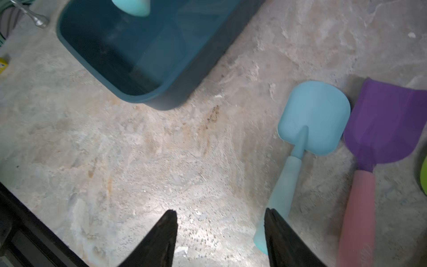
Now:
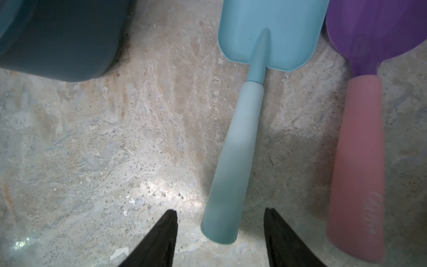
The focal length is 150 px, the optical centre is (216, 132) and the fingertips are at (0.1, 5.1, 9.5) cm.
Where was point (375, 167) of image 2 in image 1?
[367, 229]
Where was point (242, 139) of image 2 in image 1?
[286, 189]
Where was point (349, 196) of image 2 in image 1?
[351, 244]
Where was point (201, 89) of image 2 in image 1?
[259, 150]
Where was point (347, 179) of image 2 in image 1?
[350, 232]
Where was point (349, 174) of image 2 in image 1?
[352, 229]
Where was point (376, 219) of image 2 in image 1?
[367, 262]
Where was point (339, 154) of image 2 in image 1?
[346, 215]
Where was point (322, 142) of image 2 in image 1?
[336, 205]
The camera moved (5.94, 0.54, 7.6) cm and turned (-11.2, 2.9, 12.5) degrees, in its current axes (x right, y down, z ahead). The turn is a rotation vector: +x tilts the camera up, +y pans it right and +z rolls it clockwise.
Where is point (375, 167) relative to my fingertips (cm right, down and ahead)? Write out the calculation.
Match in image 1: (367, 229)
Lens distortion: small
Without the rotation = (367, 229) rotated by (11.2, -2.9, -12.5) degrees = (354, 160)
Shift in x = 354 - 375 = -21 px
Pixels from centre = 354 - 216 = 138 px
Depth = (focal length × move right - pixels from centre × move ahead) / shift = (150 × 5.94 - 138 × 7.6) / (-21) = (891 - 1048.8) / (-21) = -157.8 / (-21) = 7.5 cm
Right of the camera = (x - centre x) × depth / focal length = (375 - 216) × 7.5 / 150 = 8.0 cm
Down from the camera = (y - centre y) × depth / focal length = (167 - 132) × 7.5 / 150 = 1.8 cm
Offset = (right, down, depth) - fingertips = (8.0, 1.8, 7.5) - (0.1, 5.1, 9.5) = (7.9, -3.3, -2.0) cm
Between the fingers? no
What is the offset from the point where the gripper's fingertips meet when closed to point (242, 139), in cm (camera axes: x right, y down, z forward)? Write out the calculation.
Match in image 1: (286, 189)
Lens distortion: small
Without the rotation = (286, 189) rotated by (11.2, -2.9, -12.5) degrees = (281, 142)
Shift in x = 281 - 242 = 39 px
Pixels from centre = 281 - 216 = 65 px
Depth = (focal length × move right - pixels from centre × move ahead) / shift = (150 × 5.94 - 65 × 7.6) / 39 = (891 - 494) / 39 = 397 / 39 = 10.2 cm
Right of the camera = (x - centre x) × depth / focal length = (242 - 216) × 10.2 / 150 = 1.8 cm
Down from the camera = (y - centre y) × depth / focal length = (139 - 132) × 10.2 / 150 = 0.5 cm
Offset = (right, down, depth) - fingertips = (1.8, 0.5, 10.2) - (0.1, 5.1, 9.5) = (1.7, -4.6, 0.7) cm
Between the fingers? no
